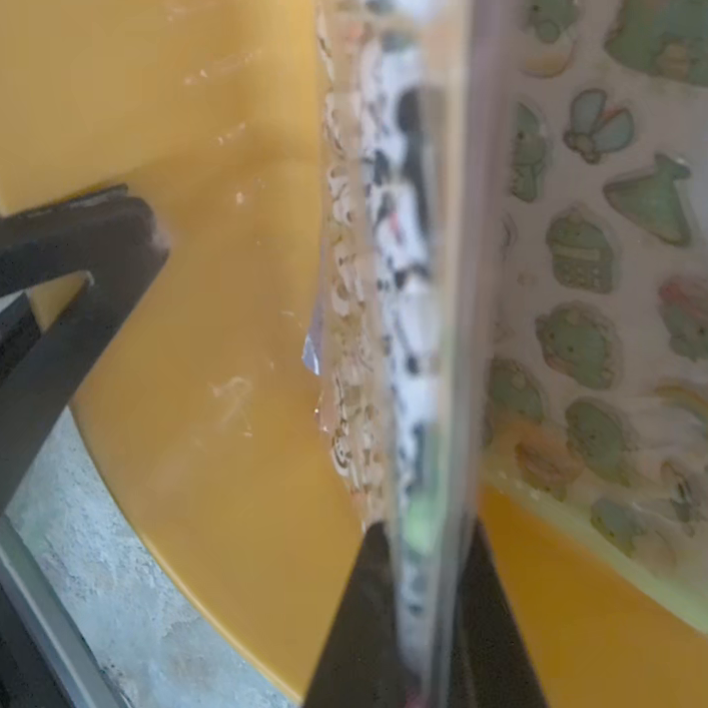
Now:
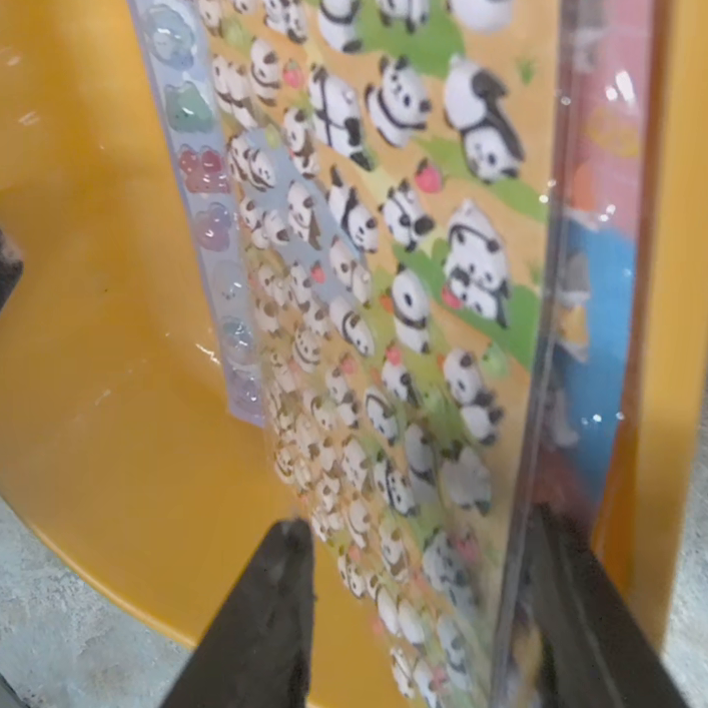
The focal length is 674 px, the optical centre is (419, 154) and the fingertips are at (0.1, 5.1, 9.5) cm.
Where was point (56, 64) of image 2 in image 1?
[225, 22]
